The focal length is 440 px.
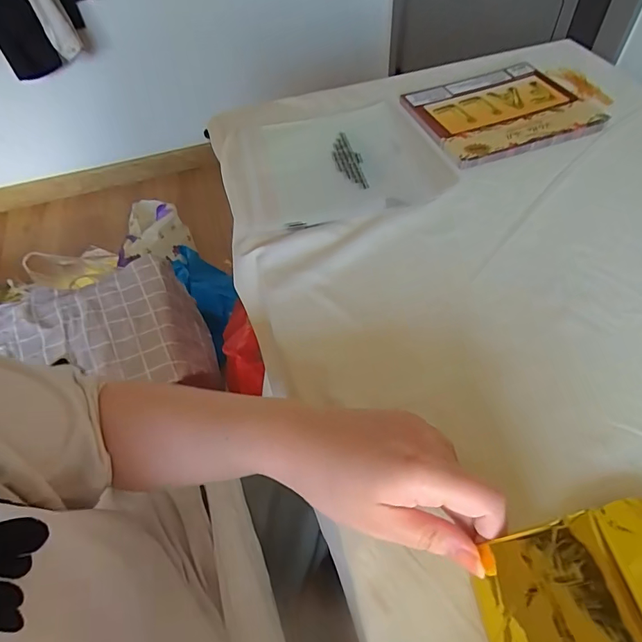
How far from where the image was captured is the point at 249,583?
1.421 feet

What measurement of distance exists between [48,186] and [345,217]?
1742mm

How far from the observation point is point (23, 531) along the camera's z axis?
0.25 meters

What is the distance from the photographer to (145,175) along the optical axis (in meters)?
1.79

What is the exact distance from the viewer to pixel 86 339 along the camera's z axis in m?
0.82

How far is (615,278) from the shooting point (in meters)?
0.39

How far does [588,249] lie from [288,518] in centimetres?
43.2

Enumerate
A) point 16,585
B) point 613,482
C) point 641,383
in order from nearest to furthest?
point 16,585 → point 613,482 → point 641,383

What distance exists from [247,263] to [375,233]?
133 mm

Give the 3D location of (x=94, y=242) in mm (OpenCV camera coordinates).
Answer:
(-842, -293, 1622)

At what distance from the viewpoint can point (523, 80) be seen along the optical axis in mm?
594

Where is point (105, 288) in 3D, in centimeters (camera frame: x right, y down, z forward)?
(-43.9, -6.6, 88.6)

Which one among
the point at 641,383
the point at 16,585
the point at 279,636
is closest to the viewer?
the point at 16,585

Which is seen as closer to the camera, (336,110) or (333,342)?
(333,342)

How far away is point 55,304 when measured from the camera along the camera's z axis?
2.836ft

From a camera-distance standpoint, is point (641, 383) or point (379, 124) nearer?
point (641, 383)

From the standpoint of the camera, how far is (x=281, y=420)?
0.932ft

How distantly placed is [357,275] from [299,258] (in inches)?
2.32

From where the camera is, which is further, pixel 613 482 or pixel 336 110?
pixel 336 110

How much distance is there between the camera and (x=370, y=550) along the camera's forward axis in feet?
0.89

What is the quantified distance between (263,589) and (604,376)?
372 millimetres

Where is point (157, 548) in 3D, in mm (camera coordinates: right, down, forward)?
(-151, 210, 403)

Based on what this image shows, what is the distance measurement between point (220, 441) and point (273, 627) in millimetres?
252
